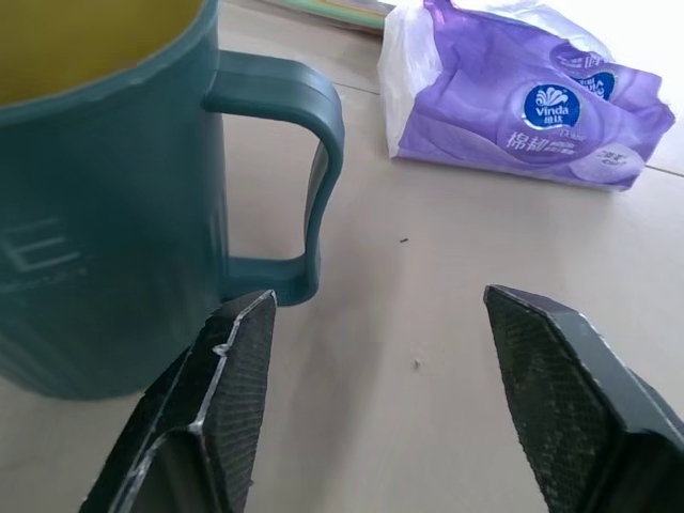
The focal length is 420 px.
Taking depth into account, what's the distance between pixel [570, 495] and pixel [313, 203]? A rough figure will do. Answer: The distance is about 7 cm.
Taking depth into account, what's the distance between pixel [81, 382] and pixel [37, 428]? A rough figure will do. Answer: The distance is about 2 cm.
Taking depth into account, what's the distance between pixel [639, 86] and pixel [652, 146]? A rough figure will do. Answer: The distance is about 3 cm.
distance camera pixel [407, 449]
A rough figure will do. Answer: 12 cm, roughly.
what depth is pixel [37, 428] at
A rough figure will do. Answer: The depth is 11 cm.
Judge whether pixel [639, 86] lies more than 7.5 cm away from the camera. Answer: Yes.
